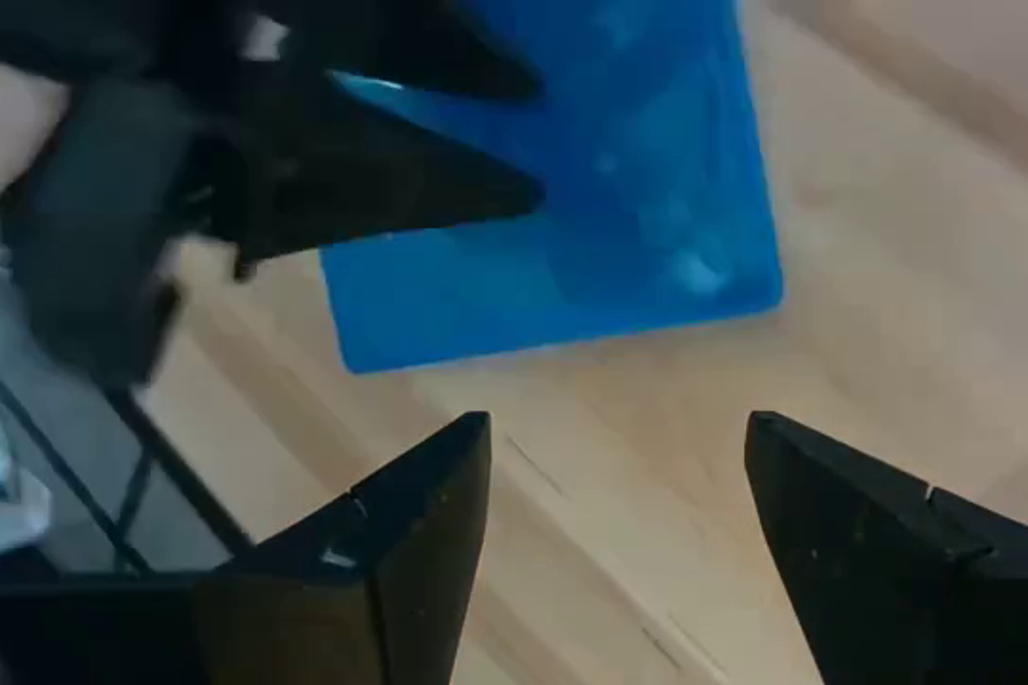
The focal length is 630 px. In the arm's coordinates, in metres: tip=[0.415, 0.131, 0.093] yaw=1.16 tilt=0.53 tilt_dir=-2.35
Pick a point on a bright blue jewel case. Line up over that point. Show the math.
Bright blue jewel case: at (615, 210)
Going straight down, the gripper lands at: (750, 363)
Error right in the image ≈ -0.045 m
Error up in the image ≈ 0.045 m
Image right, in the arm's axes = (cos(yaw), sin(yaw)) = (cos(1.16), sin(1.16)) = (0.399, 0.917)
Image up, in the arm's axes = (-sin(yaw), cos(yaw)) = (-0.917, 0.399)
Move = error right × image right + error up × image up = -0.045 × (0.399, 0.917) + 0.045 × (-0.917, 0.399) = (-0.059, -0.023) m
New position = tip + move = (0.415, 0.131) + (-0.059, -0.023) = (0.356, 0.108) m
Distance to move = √((-0.059)² + (-0.023)²) = 0.063 m
Lined up before moving (within 0.02 m)? 0.063 ≥ 0.02, so no
